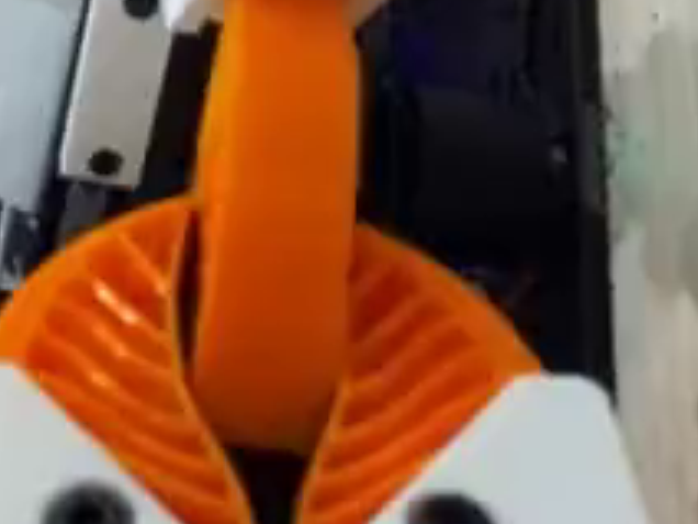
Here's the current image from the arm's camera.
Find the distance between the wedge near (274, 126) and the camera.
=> 17.3 cm.
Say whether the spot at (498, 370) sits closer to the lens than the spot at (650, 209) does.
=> Yes.
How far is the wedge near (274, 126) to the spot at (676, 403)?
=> 23.7 cm.
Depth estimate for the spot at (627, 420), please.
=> 40.1 cm.
